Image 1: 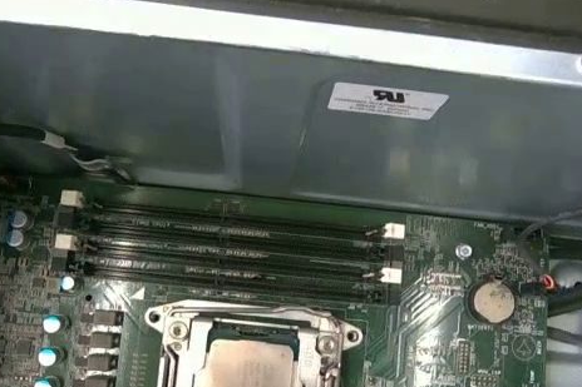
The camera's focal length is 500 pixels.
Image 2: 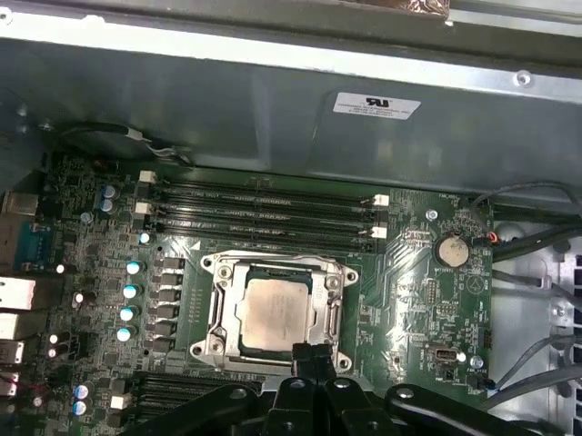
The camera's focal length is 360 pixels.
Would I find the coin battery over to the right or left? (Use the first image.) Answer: right
